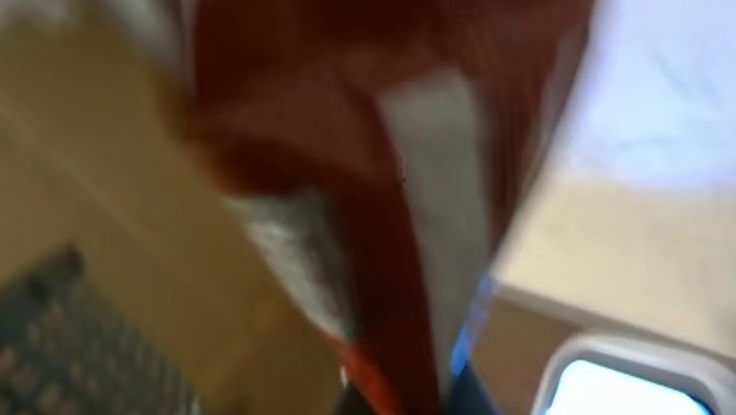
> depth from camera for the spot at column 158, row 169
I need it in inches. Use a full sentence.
The spot at column 158, row 169 is at a depth of 34 in.
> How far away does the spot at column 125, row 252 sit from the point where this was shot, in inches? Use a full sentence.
The image puts the spot at column 125, row 252 at a depth of 34 in.
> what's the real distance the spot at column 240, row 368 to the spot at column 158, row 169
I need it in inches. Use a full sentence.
The 3D distance between the spot at column 240, row 368 and the spot at column 158, row 169 comes to 12 in.
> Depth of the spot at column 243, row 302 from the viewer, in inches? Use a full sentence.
The z-distance from the camera to the spot at column 243, row 302 is 36 in.
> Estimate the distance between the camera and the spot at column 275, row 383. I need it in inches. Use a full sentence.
In camera coordinates, the spot at column 275, row 383 has a depth of 27 in.
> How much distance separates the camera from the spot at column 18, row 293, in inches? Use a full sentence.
From the viewpoint of this photo, the spot at column 18, row 293 is 20 in away.
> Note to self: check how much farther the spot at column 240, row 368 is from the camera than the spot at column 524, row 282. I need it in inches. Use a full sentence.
The difference in camera distance, the spot at column 240, row 368 minus the spot at column 524, row 282, is 17 in.
